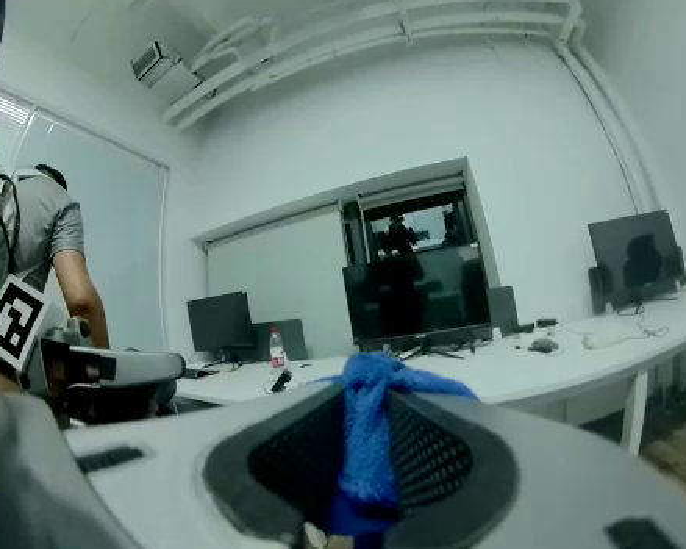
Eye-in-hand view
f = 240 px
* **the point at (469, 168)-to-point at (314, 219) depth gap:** 18 in
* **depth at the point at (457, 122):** 47 in
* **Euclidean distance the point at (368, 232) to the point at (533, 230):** 40 in
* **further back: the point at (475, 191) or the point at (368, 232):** the point at (368, 232)
